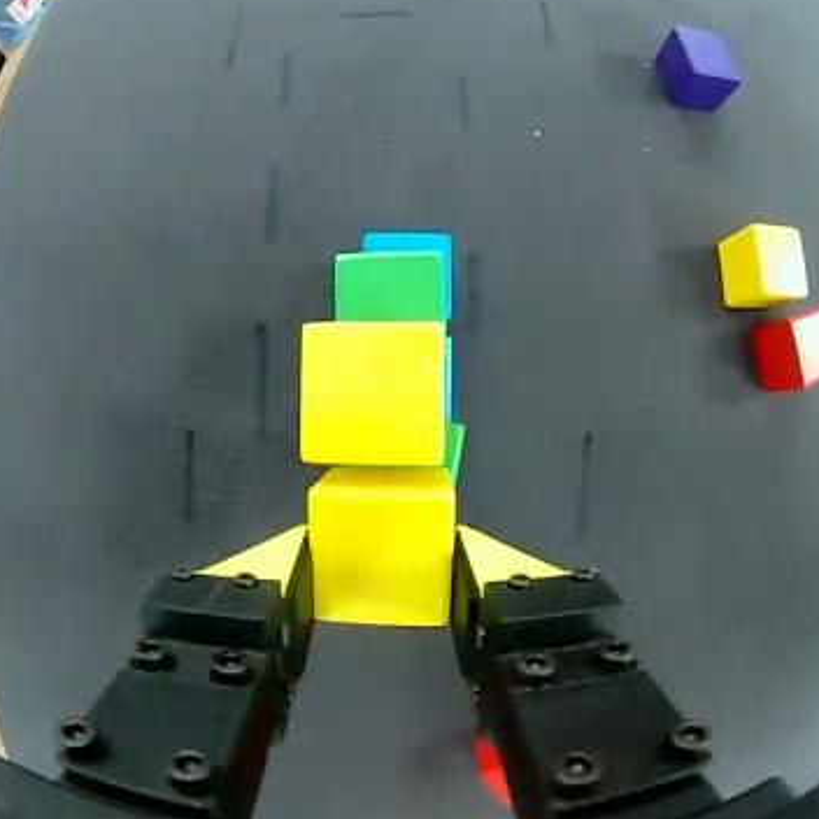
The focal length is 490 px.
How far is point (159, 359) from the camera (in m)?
0.200
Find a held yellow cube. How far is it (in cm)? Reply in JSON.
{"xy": [382, 543], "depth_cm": 9.8}
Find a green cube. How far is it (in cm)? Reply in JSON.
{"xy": [392, 280], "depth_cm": 13.4}
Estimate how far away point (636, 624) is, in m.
0.170
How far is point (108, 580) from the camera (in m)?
0.192
